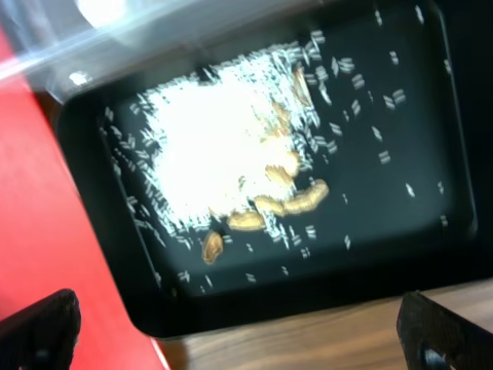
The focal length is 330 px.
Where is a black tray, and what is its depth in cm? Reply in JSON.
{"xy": [445, 236], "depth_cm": 23.7}
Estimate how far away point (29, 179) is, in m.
0.27
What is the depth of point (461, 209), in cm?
23.1
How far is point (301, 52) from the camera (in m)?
0.22
